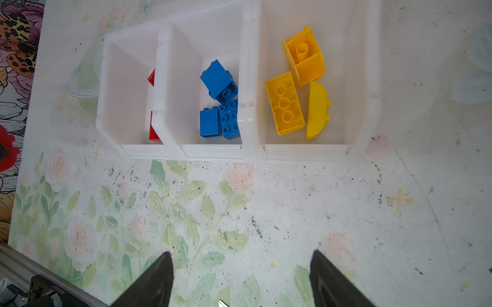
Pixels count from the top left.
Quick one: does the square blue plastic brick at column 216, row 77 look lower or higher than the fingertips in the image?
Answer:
Higher.
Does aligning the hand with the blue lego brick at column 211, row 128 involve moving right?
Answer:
Nope.
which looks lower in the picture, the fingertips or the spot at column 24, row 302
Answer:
The spot at column 24, row 302.
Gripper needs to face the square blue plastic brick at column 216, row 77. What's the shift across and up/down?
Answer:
Left: 3.5 centimeters / up: 7.8 centimeters.
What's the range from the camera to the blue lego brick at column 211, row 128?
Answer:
26.6 centimeters.
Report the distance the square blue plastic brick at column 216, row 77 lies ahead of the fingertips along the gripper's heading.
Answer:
18.2 centimeters.
